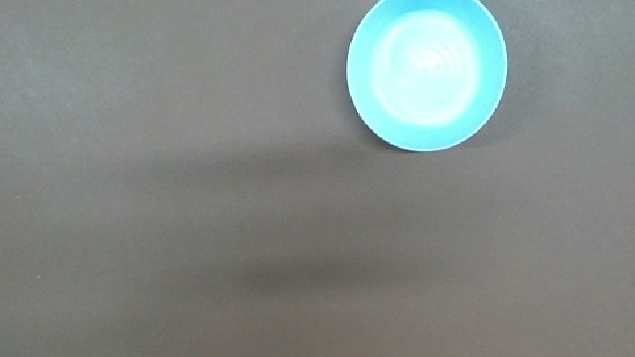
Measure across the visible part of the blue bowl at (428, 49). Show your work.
Real size: about 12.5 cm
Edge pixels: (347, 67), (506, 67)
Apparent size = 506 - 347 = 159 px
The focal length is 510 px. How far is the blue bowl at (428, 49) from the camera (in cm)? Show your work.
Depth = focal length * real size / apparent size = 510 * 12.5 / 159 = 40.1 cm
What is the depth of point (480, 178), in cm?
44.7
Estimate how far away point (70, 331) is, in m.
0.526
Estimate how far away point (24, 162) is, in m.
0.470
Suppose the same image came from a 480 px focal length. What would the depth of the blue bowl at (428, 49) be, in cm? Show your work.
Depth = focal length * real size / apparent size = 480 * 12.5 / 159 = 37.7 cm
